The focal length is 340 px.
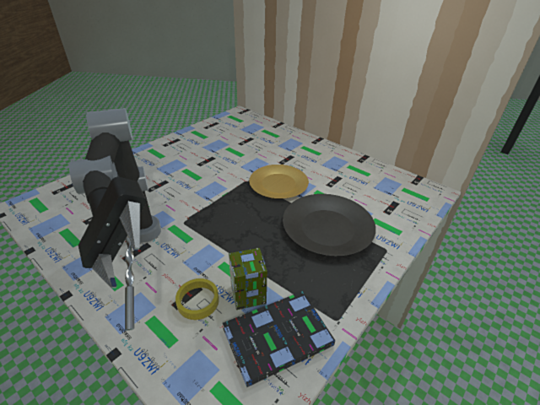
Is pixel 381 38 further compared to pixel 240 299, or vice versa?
pixel 381 38

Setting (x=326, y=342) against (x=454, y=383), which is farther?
(x=454, y=383)

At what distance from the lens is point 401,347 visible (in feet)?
5.025

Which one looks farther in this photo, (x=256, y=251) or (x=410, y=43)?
(x=410, y=43)

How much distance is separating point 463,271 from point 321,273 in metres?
1.441

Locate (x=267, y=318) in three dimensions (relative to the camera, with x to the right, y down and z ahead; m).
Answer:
(-0.006, 0.242, 0.706)

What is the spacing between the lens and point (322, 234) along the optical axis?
0.930 metres

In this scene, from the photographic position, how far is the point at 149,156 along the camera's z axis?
123.9cm

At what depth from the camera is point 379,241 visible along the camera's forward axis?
0.919 m

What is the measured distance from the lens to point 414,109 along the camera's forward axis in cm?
108.2

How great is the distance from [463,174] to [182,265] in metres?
0.898

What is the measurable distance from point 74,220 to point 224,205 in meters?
0.422

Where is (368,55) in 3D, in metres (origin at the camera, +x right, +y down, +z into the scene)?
(0.319, -0.478, 1.099)

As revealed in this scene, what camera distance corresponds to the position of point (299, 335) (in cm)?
67.8

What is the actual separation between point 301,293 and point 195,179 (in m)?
0.567

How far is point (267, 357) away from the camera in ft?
2.104

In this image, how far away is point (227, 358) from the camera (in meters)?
0.659
